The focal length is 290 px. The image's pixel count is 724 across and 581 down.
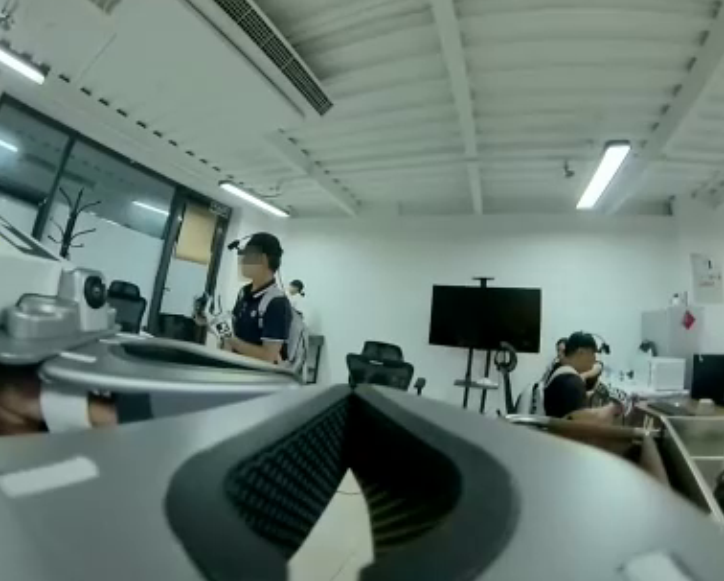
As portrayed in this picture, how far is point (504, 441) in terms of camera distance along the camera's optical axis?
74 mm

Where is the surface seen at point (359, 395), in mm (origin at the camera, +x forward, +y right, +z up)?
(108, -1, -39)

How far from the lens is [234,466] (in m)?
0.064

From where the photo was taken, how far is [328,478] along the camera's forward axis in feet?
0.331

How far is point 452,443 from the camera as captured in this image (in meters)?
0.076

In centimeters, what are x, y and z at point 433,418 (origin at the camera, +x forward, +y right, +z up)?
(8.9, 2.2, -4.0)

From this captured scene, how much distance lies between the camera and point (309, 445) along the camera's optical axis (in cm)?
9.0

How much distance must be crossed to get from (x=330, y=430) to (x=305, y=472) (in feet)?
0.057

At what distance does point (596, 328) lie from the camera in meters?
2.941

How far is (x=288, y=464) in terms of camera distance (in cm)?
8.1

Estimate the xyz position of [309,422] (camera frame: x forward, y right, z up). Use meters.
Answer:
(0.090, -0.016, -0.042)

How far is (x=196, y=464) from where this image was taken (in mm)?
61

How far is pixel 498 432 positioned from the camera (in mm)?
78
